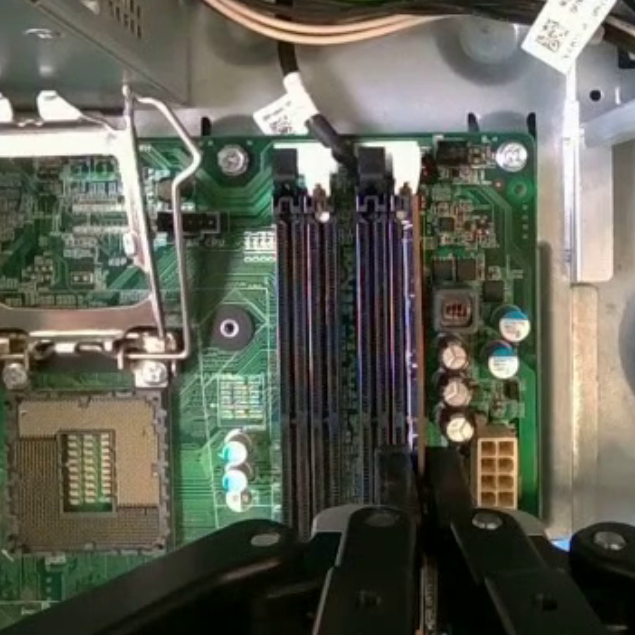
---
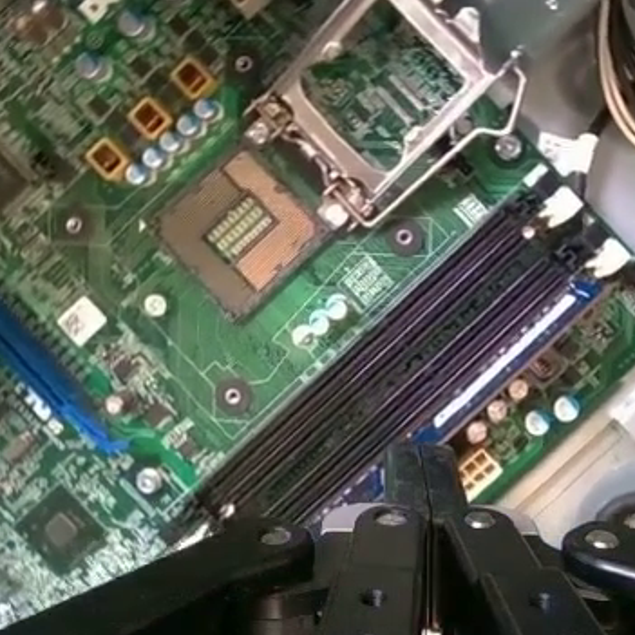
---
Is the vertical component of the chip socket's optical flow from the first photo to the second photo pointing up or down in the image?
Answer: up
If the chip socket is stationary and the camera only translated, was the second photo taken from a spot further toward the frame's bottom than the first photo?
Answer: yes
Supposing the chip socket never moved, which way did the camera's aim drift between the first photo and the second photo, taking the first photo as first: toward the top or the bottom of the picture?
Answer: the bottom
